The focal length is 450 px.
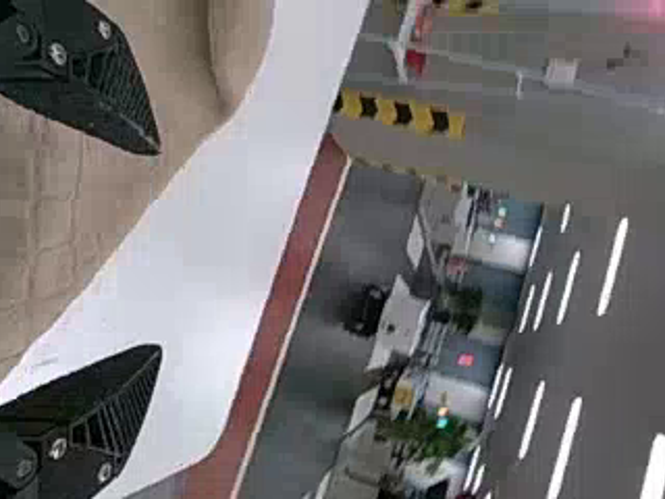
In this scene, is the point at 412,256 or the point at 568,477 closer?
the point at 568,477

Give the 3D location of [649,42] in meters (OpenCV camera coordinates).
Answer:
(1.443, -0.942, 2.035)

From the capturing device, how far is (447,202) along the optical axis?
726.4 cm

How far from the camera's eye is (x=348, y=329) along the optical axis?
189.34 inches

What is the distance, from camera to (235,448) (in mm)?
2812

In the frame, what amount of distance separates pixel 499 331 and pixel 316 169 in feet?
40.534

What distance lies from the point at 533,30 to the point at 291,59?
2.152m

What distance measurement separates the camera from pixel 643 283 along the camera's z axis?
4.776 meters

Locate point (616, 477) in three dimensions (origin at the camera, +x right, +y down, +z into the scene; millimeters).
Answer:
(2543, 2041, 4022)

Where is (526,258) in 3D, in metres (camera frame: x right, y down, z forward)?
(5.676, 0.273, 13.163)

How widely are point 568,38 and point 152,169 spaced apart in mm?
2397

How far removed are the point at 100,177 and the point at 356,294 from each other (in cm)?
445.9

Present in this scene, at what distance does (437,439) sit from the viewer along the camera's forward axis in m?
8.415

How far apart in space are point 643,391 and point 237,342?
4.645 meters

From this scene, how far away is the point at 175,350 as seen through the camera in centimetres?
43.7

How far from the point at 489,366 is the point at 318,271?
11.766 meters

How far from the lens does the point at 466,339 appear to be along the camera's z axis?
13820 mm

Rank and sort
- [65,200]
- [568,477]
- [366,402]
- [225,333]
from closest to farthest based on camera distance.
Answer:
1. [65,200]
2. [225,333]
3. [568,477]
4. [366,402]

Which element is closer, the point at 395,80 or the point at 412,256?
the point at 395,80

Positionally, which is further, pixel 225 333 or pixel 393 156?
pixel 393 156

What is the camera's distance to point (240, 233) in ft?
1.627

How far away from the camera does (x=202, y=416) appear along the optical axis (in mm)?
523

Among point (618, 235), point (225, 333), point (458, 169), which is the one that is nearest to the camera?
point (225, 333)
